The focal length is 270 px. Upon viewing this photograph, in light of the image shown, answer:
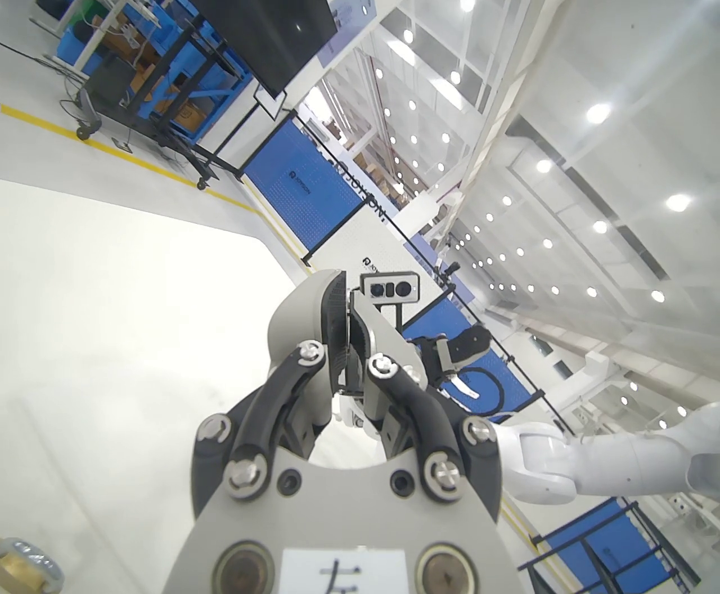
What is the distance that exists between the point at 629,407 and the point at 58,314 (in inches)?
280.68

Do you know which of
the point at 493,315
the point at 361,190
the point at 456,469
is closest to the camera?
the point at 456,469

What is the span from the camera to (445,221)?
6.161 metres

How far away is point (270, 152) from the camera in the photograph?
3.234 m

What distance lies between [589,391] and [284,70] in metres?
6.358

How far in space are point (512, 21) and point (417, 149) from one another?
9.843 feet

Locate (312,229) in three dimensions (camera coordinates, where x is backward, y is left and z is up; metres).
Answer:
(-3.246, 0.449, 0.815)

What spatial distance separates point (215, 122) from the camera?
266.2 centimetres

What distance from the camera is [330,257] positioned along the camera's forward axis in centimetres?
324.2

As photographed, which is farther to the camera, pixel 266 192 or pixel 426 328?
pixel 266 192

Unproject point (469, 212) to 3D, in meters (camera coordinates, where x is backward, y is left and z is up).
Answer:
(-6.323, -2.853, 2.004)

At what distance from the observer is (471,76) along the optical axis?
390.7 centimetres

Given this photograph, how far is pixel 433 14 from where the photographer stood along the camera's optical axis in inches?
141.84

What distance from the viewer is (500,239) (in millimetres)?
6165

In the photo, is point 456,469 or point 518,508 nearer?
point 456,469

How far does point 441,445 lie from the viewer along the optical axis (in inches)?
2.64

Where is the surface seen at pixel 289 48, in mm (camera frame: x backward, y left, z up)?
(-2031, 476, 1975)

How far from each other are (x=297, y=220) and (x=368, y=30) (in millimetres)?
2322

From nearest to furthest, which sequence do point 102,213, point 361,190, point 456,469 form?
point 456,469, point 102,213, point 361,190

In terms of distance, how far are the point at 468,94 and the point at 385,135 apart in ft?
7.364

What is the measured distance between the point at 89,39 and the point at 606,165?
584.1cm

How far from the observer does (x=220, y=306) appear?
0.438m

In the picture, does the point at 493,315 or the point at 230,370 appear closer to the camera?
the point at 230,370
